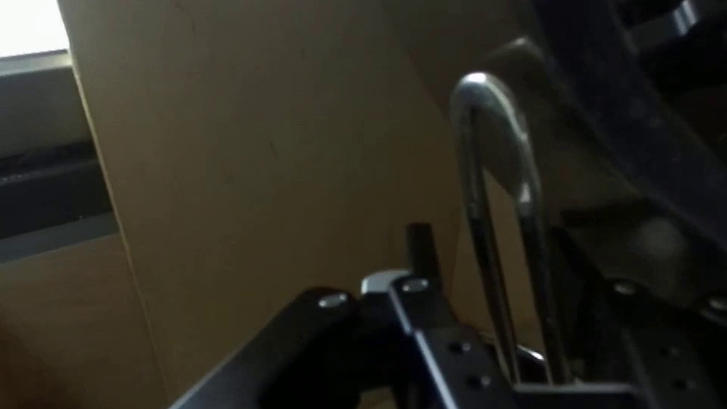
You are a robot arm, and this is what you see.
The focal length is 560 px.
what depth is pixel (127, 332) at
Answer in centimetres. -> The depth is 29.9 cm.
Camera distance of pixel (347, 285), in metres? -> Looks like 0.336 m.
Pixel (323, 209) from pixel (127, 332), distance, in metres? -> They're about 0.122 m apart.
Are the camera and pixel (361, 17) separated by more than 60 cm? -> No
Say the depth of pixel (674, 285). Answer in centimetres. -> Maybe 15.0 cm.
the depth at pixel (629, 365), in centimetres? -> I'd say 9.2 cm.
